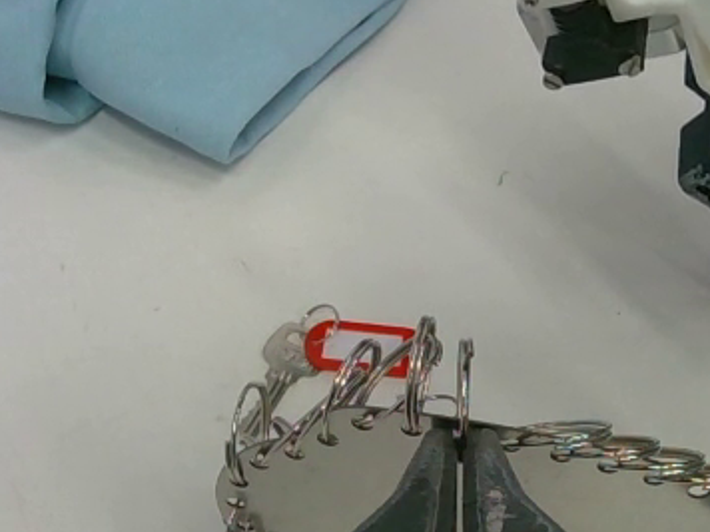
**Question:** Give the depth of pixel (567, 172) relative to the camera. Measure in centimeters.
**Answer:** 35.7cm

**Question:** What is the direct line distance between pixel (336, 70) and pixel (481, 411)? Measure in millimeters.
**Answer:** 204mm

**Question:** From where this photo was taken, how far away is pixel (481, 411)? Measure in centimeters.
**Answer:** 28.0cm

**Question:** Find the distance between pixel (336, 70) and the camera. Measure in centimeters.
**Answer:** 40.7cm

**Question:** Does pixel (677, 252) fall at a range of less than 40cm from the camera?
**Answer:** yes

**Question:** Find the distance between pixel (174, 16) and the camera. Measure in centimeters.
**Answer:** 36.8cm

